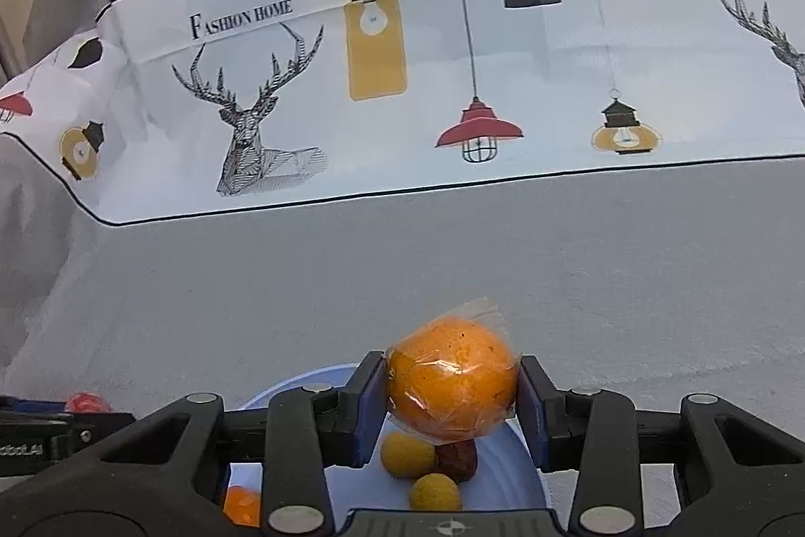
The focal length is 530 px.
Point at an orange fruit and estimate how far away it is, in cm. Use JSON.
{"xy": [451, 382], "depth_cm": 12.8}
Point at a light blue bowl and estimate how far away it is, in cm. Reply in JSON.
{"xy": [506, 481], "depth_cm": 24.6}
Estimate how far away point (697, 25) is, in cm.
47.3
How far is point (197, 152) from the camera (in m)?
0.55
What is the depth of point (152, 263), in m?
0.44
